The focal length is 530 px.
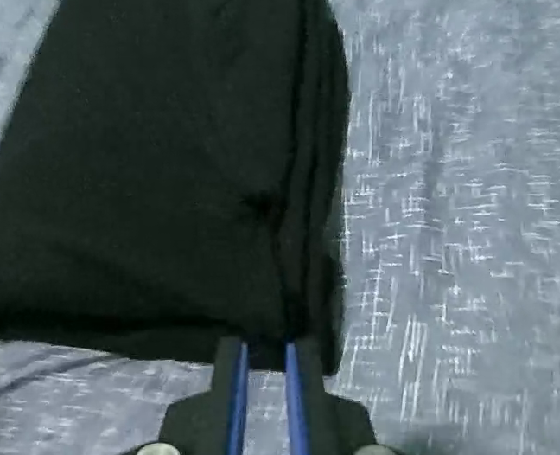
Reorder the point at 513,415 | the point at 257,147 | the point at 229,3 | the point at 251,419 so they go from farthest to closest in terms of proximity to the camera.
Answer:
the point at 229,3, the point at 257,147, the point at 251,419, the point at 513,415

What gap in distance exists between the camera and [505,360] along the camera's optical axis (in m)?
0.23

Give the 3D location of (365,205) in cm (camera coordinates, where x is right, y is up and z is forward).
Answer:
(4.8, 1.2, 29.3)

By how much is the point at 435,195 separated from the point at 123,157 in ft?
0.58

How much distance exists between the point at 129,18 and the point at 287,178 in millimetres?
176

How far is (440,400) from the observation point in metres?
0.23

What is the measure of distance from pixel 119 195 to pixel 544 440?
241mm

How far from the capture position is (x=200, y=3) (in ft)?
1.10

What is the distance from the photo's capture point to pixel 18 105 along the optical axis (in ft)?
1.10

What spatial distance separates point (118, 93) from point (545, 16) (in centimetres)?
31.0

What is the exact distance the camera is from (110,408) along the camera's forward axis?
10.22 inches

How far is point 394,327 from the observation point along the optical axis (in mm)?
253

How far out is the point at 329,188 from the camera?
0.29 m

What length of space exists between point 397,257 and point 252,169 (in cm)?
8.9

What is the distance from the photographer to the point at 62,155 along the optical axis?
295 mm

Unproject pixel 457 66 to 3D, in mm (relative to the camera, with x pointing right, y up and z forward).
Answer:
(120, 108, 330)

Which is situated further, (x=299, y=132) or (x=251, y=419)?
(x=299, y=132)

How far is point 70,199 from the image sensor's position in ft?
0.90

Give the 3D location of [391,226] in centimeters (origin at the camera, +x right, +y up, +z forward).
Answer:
(6.1, 0.1, 28.3)

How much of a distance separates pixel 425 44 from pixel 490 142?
0.309ft

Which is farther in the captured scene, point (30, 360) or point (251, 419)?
point (30, 360)

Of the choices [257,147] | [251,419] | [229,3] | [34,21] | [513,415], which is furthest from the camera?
[34,21]

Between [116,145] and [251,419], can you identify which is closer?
[251,419]
